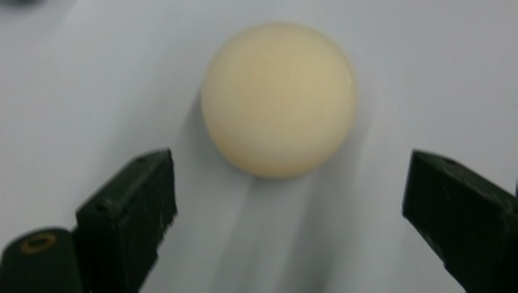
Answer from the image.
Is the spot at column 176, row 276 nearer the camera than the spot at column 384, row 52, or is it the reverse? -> The spot at column 176, row 276
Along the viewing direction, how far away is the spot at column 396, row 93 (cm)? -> 16.1 cm
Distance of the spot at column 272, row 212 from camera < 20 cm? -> Yes
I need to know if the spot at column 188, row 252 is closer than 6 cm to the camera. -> No
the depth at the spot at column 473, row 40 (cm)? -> 16.8 cm
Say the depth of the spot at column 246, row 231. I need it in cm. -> 14.5 cm
